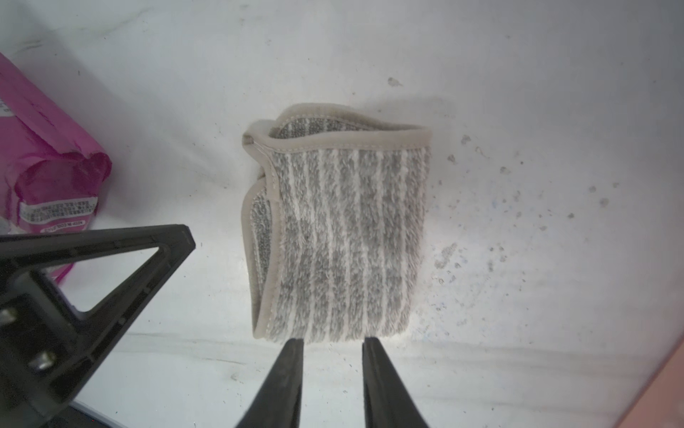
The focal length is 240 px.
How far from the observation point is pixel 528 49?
0.464 feet

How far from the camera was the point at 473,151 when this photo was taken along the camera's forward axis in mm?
153

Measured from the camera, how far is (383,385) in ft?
0.226

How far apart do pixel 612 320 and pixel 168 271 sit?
10.75 inches

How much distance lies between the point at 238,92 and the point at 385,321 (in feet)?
0.606

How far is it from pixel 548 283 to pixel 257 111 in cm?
22.7

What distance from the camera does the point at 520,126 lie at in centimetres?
14.8

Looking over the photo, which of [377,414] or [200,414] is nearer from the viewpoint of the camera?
[377,414]

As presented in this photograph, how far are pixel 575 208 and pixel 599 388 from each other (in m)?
0.121

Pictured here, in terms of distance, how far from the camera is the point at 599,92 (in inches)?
5.48

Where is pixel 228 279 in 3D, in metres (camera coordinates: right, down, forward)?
(-0.087, 0.050, 0.195)

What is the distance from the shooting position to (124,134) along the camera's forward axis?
0.188 meters

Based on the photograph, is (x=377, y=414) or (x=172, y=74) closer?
(x=377, y=414)

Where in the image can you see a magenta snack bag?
[40,147]

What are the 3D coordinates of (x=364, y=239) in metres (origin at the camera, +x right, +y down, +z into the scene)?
(0.020, 0.016, 0.161)

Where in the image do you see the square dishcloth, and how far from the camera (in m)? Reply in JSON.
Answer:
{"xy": [343, 237], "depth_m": 0.164}

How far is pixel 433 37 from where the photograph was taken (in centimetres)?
14.8

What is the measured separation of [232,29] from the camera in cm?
16.4

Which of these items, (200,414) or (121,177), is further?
(200,414)
